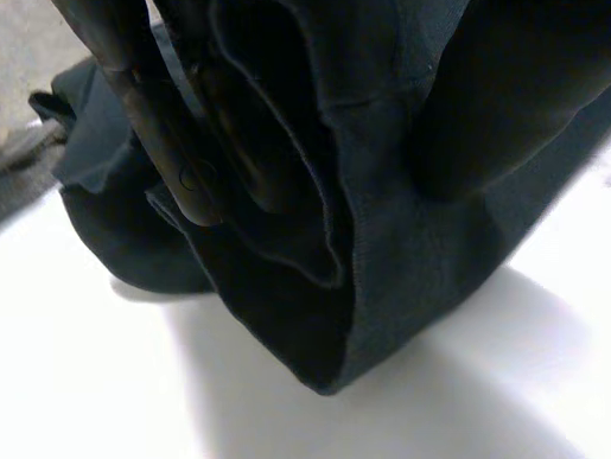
Question: Taking 5in as the threshold, is point 50,286 beyond it from the camera?
Answer: yes

Question: Find the depth of point 2,57. Answer in inches.
Answer: 23.6

Question: Please tell me the depth of point 1,31 as seen from the camera. Answer in inches.
Answer: 23.2

